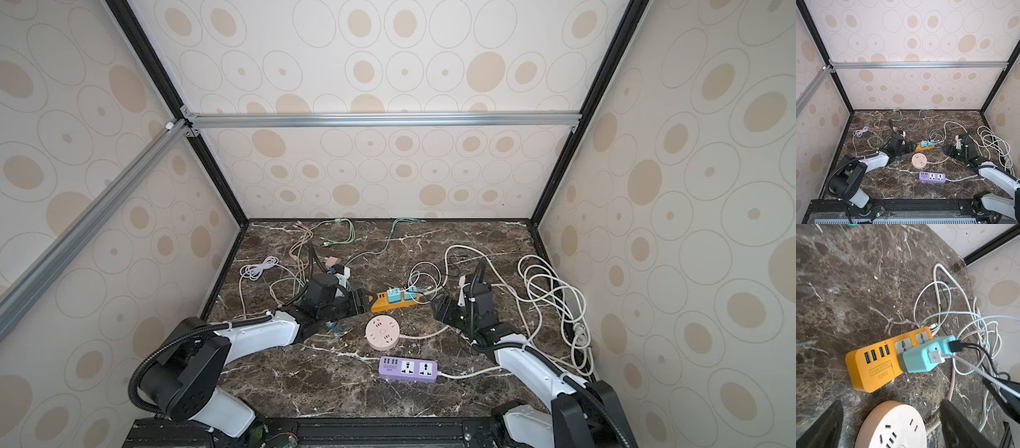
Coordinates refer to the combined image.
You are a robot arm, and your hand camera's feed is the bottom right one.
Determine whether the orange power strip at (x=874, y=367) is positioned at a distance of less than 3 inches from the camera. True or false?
False.
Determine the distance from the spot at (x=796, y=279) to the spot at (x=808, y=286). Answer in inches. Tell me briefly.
My estimate is 0.5 inches.
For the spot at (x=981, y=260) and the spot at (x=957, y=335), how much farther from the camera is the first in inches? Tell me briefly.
10.3 inches behind.
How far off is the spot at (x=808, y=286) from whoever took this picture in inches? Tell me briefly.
Its depth is about 5.3 inches.
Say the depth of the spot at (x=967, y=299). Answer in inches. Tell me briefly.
Somewhere near 19.7 inches.
